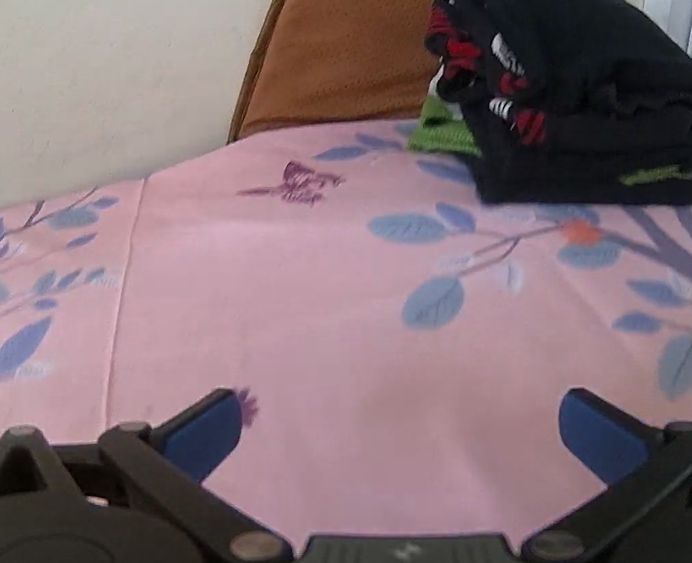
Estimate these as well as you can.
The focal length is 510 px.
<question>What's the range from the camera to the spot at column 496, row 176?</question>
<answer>309 millimeters from the camera.</answer>
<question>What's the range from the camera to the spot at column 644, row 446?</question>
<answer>86 millimeters from the camera.</answer>
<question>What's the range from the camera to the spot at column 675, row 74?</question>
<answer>271 millimeters from the camera.</answer>
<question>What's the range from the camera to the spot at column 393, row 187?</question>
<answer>338 millimeters from the camera.</answer>
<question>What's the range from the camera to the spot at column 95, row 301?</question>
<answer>270 millimeters from the camera.</answer>
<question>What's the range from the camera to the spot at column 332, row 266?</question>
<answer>278 millimeters from the camera.</answer>
